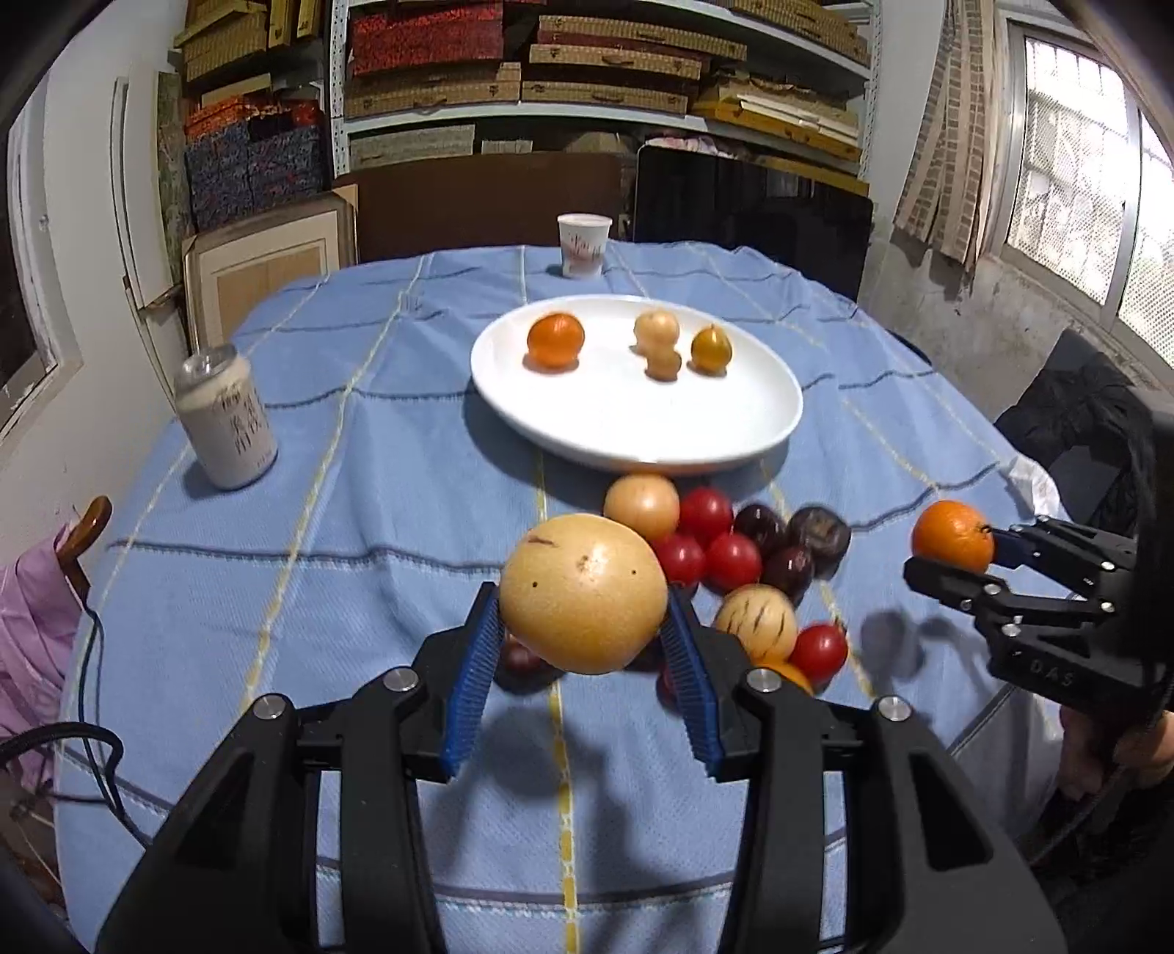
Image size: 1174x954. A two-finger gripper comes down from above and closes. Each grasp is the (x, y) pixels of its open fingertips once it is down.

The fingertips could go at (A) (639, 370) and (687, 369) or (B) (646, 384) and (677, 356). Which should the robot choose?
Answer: A

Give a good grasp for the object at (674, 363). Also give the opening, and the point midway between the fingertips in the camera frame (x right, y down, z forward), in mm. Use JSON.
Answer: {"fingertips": [[626, 362], [699, 376]], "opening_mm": 62, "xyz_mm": [69, -96, 365]}

